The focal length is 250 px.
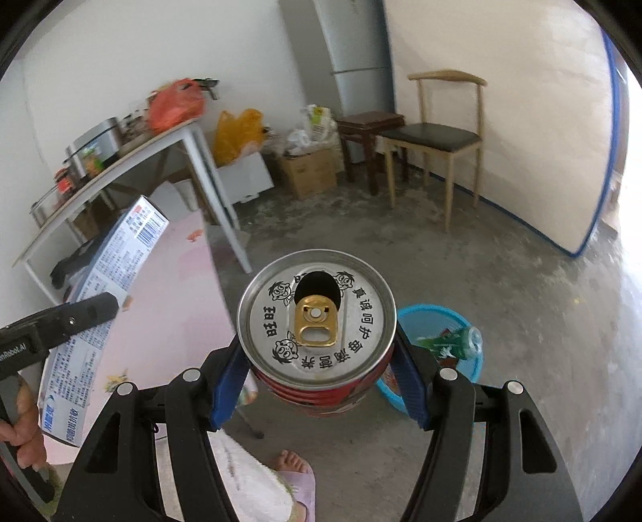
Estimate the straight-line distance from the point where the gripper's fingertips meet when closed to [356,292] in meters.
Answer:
0.044

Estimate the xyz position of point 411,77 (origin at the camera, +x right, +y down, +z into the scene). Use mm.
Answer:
(478, -968, 932)

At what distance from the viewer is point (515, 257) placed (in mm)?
811

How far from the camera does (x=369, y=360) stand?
0.265ft

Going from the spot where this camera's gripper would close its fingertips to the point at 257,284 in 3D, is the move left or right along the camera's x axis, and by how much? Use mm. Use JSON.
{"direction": "left", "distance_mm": 26}

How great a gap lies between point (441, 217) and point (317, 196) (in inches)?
30.74

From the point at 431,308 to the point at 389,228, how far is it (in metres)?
0.665

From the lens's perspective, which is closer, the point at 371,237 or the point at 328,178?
the point at 371,237

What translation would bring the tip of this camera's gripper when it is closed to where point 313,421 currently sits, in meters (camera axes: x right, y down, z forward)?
(-0.013, 0.394, 0.457)

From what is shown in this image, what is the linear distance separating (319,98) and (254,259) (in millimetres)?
1417

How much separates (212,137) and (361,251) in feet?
5.300

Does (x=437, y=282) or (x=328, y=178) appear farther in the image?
(x=328, y=178)

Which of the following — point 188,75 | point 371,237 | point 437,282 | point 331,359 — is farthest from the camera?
point 188,75

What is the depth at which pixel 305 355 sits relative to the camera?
0.269ft

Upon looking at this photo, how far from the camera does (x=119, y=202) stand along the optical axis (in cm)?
157.3

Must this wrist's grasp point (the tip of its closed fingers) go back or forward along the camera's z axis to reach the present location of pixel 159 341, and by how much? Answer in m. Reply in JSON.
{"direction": "forward", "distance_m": 0.162}

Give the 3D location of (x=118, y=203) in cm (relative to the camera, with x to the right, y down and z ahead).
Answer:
(-174.7, -54.0, 157.4)

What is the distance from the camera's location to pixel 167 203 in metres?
1.232

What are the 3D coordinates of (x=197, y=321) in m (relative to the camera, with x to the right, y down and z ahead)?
(-0.169, 0.077, 0.308)

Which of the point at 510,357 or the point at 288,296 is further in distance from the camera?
the point at 510,357

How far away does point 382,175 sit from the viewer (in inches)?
61.55

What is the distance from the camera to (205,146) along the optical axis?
116.3 cm

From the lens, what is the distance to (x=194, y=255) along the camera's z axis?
17.34 inches

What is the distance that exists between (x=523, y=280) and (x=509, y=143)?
650 mm

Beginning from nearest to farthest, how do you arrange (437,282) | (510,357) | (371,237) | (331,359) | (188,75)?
(331,359)
(510,357)
(437,282)
(371,237)
(188,75)

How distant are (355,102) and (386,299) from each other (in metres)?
1.811

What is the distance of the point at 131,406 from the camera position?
5.3 cm
